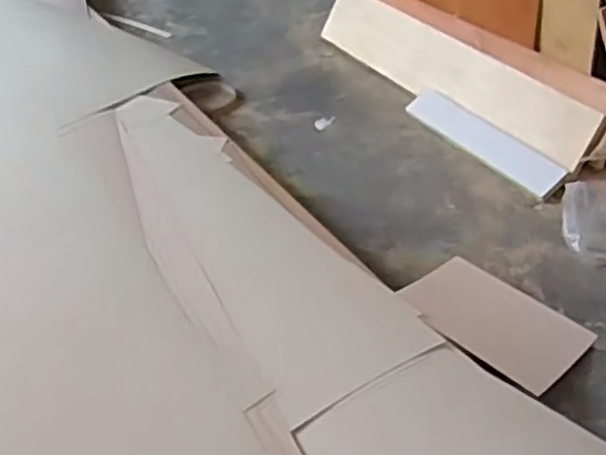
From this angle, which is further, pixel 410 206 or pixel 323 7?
pixel 323 7

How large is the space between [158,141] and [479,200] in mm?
669

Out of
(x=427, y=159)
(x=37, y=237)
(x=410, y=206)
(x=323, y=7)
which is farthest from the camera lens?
(x=323, y=7)

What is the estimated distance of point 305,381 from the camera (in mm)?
1054

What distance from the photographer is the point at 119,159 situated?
1.55 m

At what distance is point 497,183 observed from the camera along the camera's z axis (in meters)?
1.50

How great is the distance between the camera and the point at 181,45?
212.2 cm

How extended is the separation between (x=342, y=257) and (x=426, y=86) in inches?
27.47

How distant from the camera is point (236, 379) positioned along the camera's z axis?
1057 millimetres

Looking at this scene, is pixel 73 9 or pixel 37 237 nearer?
pixel 37 237

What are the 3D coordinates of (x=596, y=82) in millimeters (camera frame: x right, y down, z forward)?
(592, -291, 1464)

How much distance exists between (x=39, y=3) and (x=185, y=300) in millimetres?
1384

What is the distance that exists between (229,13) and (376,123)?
721mm

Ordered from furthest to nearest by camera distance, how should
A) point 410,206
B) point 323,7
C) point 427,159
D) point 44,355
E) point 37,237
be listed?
point 323,7 → point 427,159 → point 410,206 → point 37,237 → point 44,355

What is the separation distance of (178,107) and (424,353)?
2.998ft

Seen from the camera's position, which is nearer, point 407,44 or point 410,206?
point 410,206

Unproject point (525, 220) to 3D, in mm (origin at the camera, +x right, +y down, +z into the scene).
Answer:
(418, -12, 1374)

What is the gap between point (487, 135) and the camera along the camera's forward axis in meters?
1.63

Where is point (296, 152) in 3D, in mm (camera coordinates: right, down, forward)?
(-7, -166, 1694)

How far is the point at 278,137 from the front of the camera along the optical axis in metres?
1.74

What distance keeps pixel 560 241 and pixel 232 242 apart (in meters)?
0.58

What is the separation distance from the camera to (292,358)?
1093 millimetres

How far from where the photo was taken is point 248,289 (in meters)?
1.20
